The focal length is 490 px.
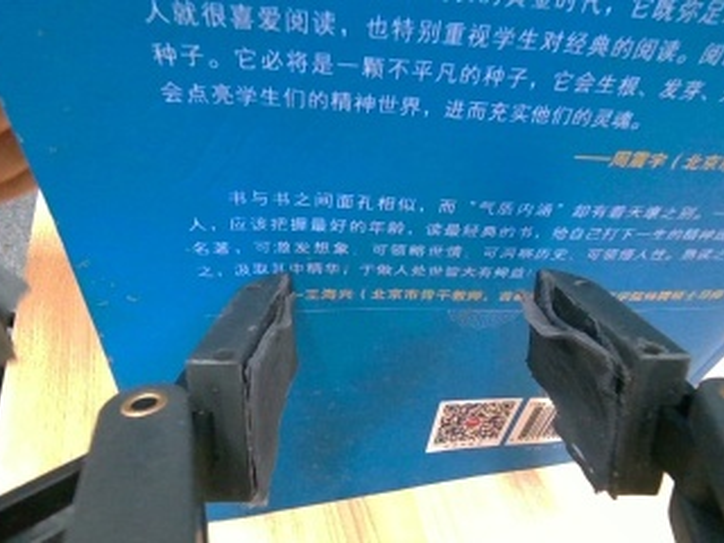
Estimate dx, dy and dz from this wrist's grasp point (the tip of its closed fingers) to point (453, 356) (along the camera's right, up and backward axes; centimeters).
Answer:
(1.1, -1.4, -0.9)

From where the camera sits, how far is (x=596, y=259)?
9.9cm

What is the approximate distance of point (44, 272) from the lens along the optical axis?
0.223 m

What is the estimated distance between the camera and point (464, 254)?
0.332 feet

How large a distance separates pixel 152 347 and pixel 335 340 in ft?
0.122

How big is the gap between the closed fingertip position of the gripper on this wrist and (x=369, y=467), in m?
0.073

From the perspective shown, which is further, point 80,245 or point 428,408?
point 428,408

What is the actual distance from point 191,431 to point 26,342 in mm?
176

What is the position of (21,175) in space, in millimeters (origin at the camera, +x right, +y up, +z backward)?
(-115, 33, -168)

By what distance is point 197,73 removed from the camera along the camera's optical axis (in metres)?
0.073

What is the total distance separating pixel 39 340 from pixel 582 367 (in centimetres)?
20.3

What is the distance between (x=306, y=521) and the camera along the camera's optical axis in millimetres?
159

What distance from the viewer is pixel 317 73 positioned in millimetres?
84

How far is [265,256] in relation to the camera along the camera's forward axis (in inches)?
3.52

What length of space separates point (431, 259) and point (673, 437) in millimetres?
59

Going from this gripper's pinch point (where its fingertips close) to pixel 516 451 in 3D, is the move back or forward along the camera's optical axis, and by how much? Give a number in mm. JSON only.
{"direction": "forward", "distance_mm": 55}

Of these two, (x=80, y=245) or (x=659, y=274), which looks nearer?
(x=80, y=245)

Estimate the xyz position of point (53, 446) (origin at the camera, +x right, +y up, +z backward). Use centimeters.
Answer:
(-10.5, -6.0, -16.8)

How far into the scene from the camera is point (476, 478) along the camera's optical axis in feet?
0.566

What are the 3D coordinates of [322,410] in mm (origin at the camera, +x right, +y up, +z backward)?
(-10, -36, -127)

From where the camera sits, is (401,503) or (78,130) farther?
(401,503)

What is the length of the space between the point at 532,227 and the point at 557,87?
0.026 meters

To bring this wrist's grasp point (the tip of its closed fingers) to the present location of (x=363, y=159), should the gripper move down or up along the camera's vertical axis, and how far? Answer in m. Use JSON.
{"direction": "up", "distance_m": 0.028}

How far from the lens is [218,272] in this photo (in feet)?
0.296

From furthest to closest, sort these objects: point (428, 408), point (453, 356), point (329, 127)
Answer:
1. point (428, 408)
2. point (453, 356)
3. point (329, 127)

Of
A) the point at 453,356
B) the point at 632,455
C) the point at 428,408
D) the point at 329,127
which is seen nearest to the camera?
the point at 632,455
